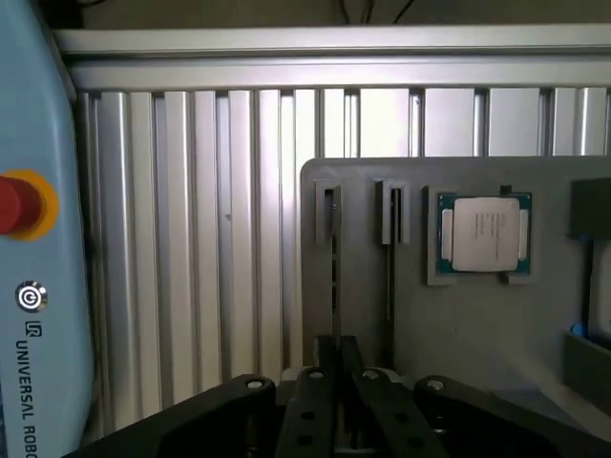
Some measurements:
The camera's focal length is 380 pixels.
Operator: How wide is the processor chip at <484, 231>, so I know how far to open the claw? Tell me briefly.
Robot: The real-world width of the processor chip at <484, 231> is close to 2.0 in.
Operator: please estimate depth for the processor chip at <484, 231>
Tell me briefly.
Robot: From the viewpoint of this photo, the processor chip at <484, 231> is 8.3 in away.
